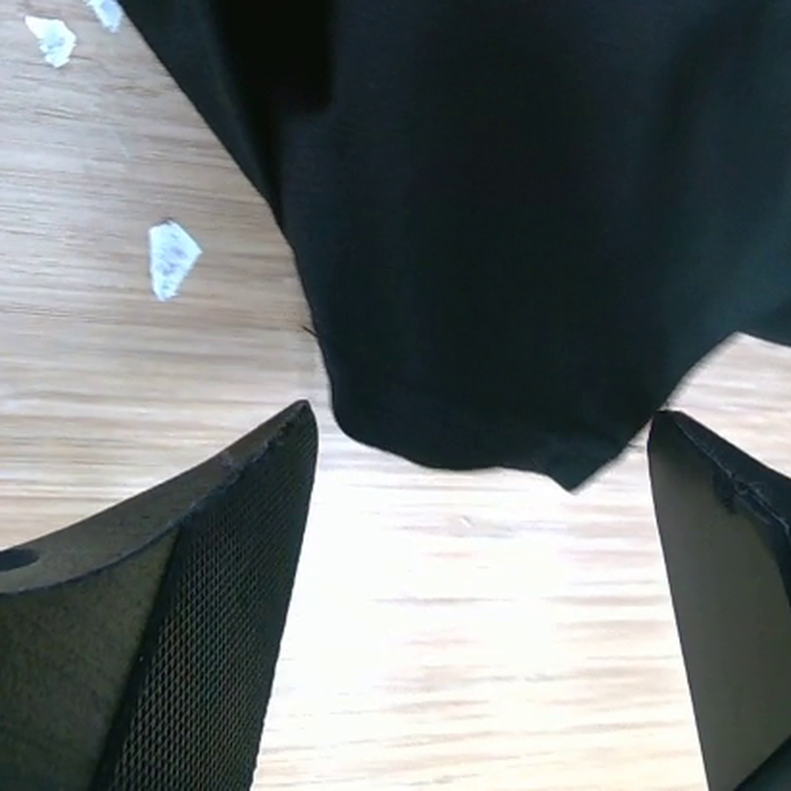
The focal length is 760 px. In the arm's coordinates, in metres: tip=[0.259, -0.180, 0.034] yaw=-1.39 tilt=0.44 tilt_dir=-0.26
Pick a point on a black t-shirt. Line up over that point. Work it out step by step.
Black t-shirt: pixel (573, 127)
Where the gripper would land: (487, 426)
Gap right in the picture: about 0.012 m
Gap up in the picture: about 0.060 m
Picture right, in the arm's axes = (cos(yaw), sin(yaw)) = (cos(-1.39), sin(-1.39)) = (0.180, -0.984)
Picture up, in the arm's axes = (-sin(yaw), cos(yaw)) = (0.984, 0.180)
Move = gap right * picture right + gap up * picture up = 0.012 * (0.180, -0.984) + 0.060 * (0.984, 0.180) = (0.061, -0.001) m
Target = tip + move = (0.259, -0.180) + (0.061, -0.001) = (0.320, -0.181) m
Distance to move = sqrt(0.061^2 + (-0.001)^2) = 0.061 m
Lined up before the move (within 0.02 m)? 0.061 >= 0.02, so no
